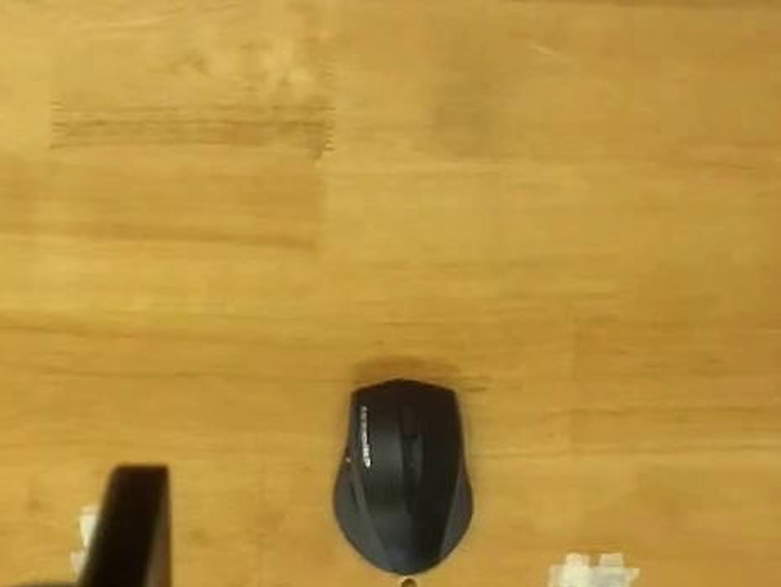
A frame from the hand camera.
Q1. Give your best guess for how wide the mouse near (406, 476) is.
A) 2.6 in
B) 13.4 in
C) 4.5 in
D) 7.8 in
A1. A

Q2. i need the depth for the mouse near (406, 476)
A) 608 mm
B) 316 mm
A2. A

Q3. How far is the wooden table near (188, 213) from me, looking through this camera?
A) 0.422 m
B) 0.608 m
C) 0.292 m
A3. B

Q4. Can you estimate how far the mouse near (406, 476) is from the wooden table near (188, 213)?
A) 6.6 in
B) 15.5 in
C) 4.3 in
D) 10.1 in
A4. A

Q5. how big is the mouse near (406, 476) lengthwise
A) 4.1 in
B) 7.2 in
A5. A

